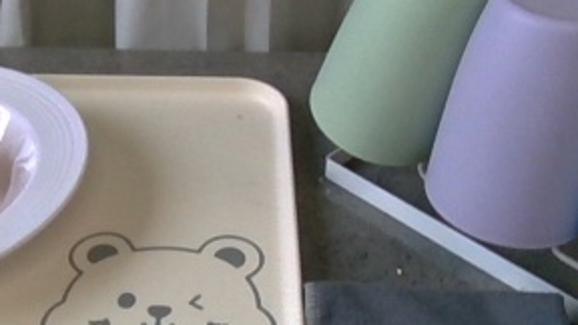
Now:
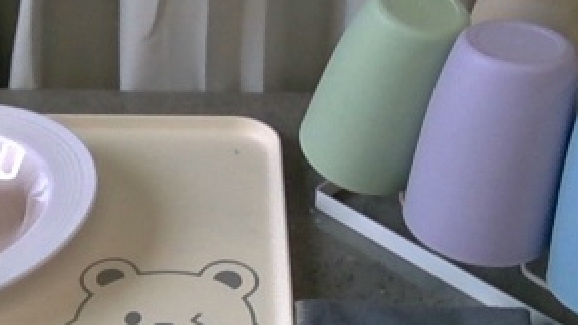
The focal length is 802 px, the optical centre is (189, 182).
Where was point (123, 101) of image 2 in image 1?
[118, 59]
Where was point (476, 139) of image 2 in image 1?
[513, 107]
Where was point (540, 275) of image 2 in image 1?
[577, 258]
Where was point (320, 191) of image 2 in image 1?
[330, 160]
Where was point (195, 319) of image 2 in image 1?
[194, 302]
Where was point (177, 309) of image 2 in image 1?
[175, 291]
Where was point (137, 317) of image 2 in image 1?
[130, 299]
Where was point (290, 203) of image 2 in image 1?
[298, 173]
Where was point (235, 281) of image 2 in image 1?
[238, 259]
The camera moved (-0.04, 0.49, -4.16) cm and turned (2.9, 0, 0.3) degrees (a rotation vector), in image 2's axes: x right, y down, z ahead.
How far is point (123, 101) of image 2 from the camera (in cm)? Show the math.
Same point in image 1: (118, 59)
Lens distortion: small
With the camera's turn undone = (118, 59) rotated by (-2.9, 0, -0.3) degrees = (118, 101)
Shift in x = 118 - 123 = -5 px, too small to triangulate
Depth ≈ 66.8 cm
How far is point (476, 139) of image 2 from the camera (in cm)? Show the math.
Same point in image 1: (513, 107)
Lens distortion: small
With the camera's turn undone = (513, 107) rotated by (-2.9, 0, -0.3) degrees = (512, 146)
Shift in x = 512 - 476 = 36 px
Pixels from centre = 512 - 189 = 323 px
Depth = (focal length × move right - pixels from centre × move ahead) / shift = (802 × (-0.04) - 323 × (-4.16)) / 36 = (-32.08 - (-1343.68)) / 36 = 1311.6 / 36 = 36.4 cm
